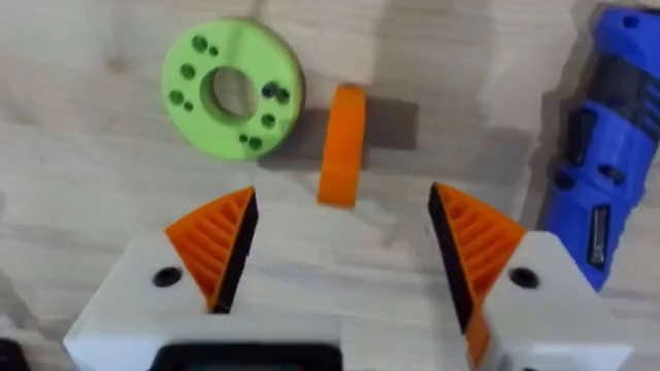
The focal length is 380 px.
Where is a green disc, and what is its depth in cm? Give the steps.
Pixel: (228, 42)
Edges: (181, 36), (283, 138)
Apparent span = √((283 − 181)² + (138 − 36)²) = 144 px
Physical span ≈ 8.6 cm
Distance = focal length × physical span ÷ apparent span = 380 × 8.6 ÷ 144 = 22.7 cm
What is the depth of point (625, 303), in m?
0.319
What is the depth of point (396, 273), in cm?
32.0
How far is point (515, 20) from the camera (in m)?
0.230
